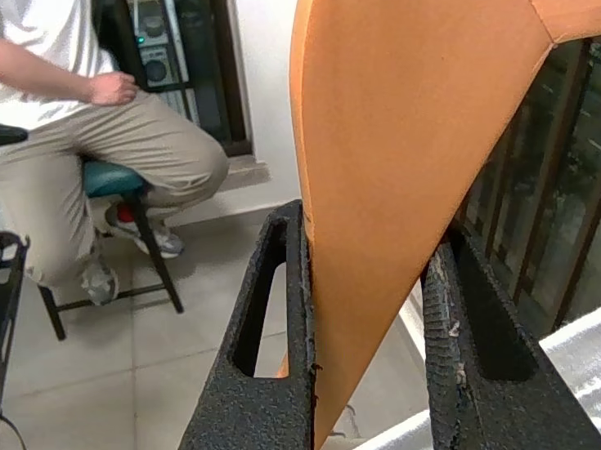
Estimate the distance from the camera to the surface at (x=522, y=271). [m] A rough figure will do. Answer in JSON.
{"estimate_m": 1.1}
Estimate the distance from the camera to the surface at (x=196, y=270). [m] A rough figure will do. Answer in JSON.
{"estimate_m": 2.0}
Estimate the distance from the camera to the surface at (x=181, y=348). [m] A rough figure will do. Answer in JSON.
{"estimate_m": 1.7}
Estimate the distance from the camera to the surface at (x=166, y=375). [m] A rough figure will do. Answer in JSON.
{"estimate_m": 1.6}
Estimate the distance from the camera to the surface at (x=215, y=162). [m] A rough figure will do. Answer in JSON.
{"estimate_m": 1.5}
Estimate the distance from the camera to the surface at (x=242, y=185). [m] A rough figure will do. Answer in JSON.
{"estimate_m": 2.0}
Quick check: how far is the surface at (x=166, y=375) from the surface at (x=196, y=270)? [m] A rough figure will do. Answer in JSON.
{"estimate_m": 0.5}
